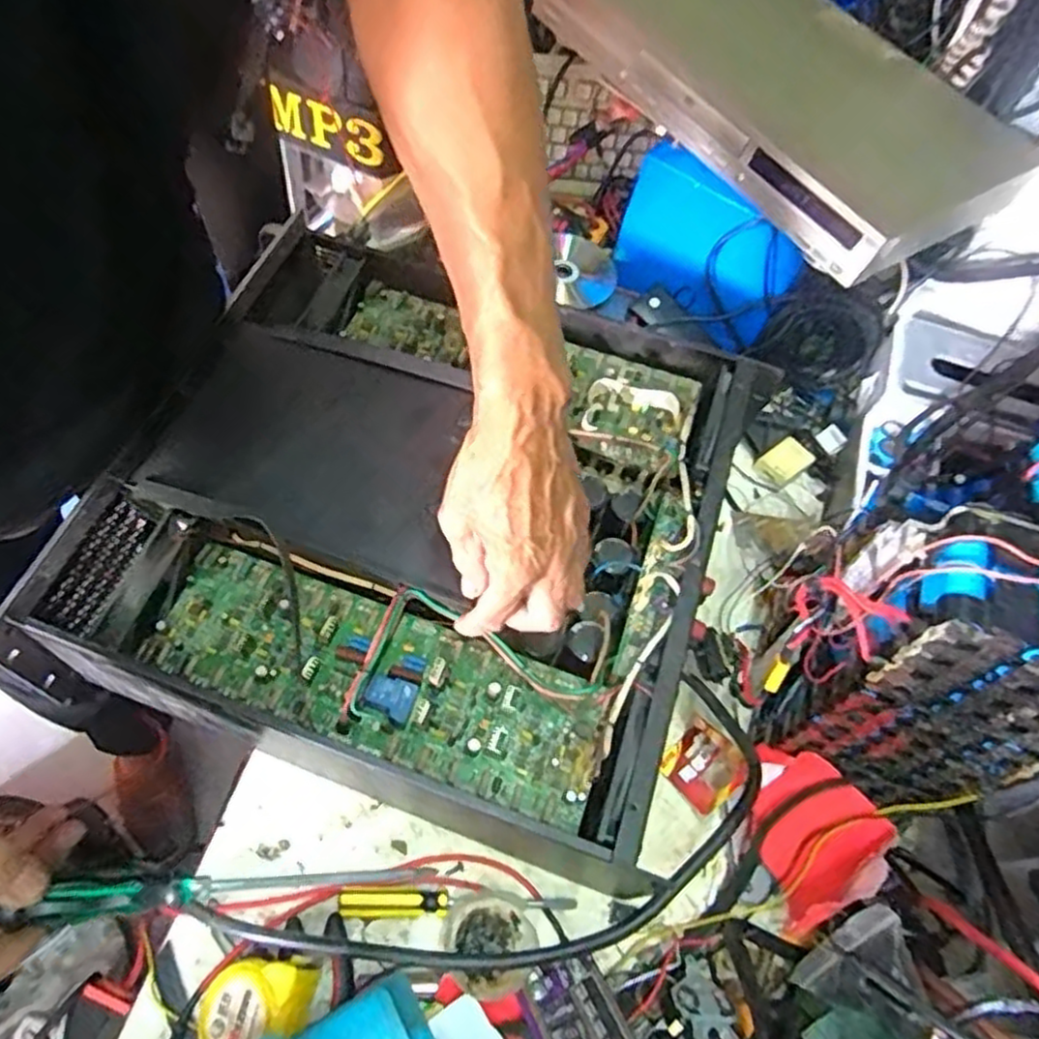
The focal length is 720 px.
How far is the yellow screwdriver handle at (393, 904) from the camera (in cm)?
51.9
